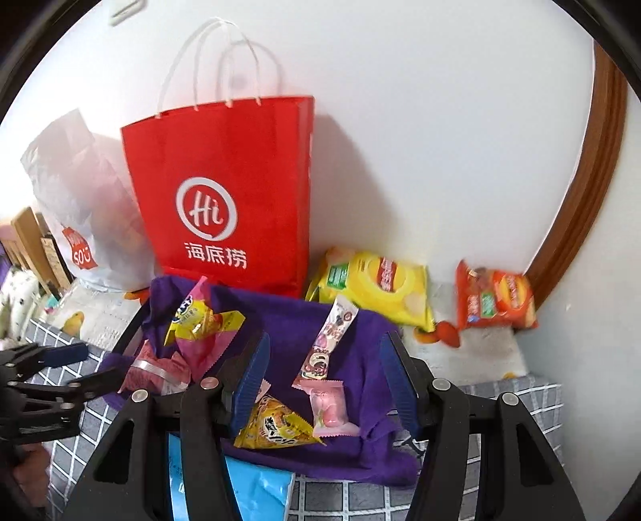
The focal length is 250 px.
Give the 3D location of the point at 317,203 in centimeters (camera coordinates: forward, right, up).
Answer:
(35.2, -1.1, 10.1)

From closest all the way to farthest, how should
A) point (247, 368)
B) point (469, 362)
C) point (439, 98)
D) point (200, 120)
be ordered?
point (247, 368) → point (200, 120) → point (439, 98) → point (469, 362)

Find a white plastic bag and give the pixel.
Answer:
[80, 200]

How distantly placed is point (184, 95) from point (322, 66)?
0.636 feet

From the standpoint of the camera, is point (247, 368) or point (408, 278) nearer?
point (247, 368)

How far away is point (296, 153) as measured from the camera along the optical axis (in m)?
0.197

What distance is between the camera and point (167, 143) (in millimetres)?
195

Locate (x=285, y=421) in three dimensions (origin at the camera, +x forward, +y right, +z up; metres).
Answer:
(0.180, -0.034, -0.126)

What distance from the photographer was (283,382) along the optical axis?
261 millimetres

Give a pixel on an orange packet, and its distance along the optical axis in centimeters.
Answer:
(497,297), 34.4 centimeters

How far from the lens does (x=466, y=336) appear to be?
0.339 meters

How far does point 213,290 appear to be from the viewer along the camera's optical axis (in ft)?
1.061

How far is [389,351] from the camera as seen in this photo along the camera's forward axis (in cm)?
10.0

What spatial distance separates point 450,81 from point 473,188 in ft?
0.539

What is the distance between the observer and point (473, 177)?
296 millimetres

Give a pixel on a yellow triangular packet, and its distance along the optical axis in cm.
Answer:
(277, 425), 17.7 cm

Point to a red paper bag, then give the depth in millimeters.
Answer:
[224, 192], 234 millimeters

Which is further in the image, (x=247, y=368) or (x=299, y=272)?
(x=299, y=272)

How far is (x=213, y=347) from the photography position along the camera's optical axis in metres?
0.263

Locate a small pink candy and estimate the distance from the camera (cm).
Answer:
(331, 410), 20.8 cm

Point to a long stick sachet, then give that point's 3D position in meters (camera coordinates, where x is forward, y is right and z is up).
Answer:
(329, 341), at (0.277, 0.004, -0.079)

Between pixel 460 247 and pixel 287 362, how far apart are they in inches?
13.07

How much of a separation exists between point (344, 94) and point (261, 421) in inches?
14.35
